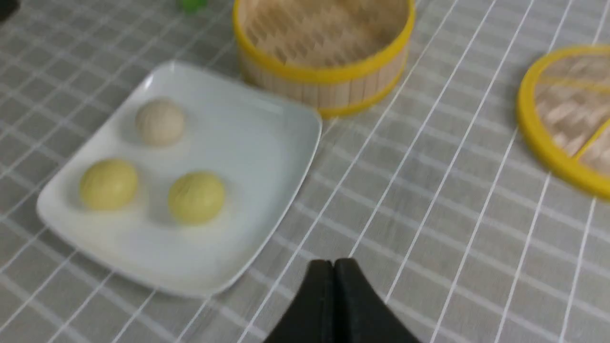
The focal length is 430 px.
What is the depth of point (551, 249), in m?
0.427
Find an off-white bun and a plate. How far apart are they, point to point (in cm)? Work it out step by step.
Off-white bun: at (159, 118), depth ≈ 47.5 cm
Plate: at (250, 138), depth ≈ 50.2 cm
Difference in the image plane ≈ 9.8 cm
Depth difference = 50.2 - 47.5 = 2.7 cm
Total distance = sqrt(difference in the image plane^2 + depth difference^2) = sqrt(9.8^2 + 2.7^2) = 10.2 cm
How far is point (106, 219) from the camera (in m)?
0.445
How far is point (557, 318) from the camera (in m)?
0.387
